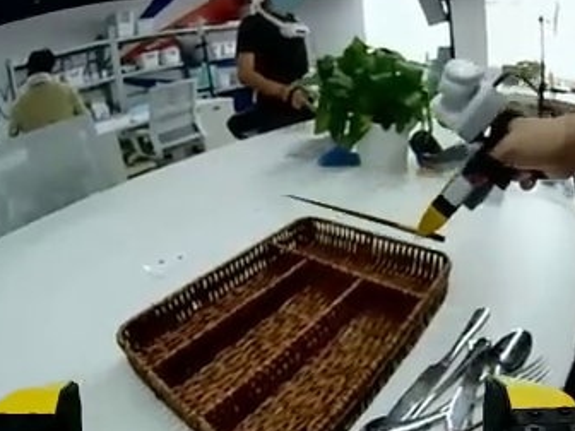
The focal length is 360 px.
sensor-to-spot at (493, 218) distance: 61.3 cm
the desk @ (82, 274) z distance from camera: 58.0 cm
depth of the spot at (490, 65): 401.1 cm
distance from camera to the spot at (339, 301): 39.6 cm
range to the spot at (322, 250): 56.4 cm
nearest pick (the spot at (19, 283), the spot at (100, 5)): the spot at (19, 283)
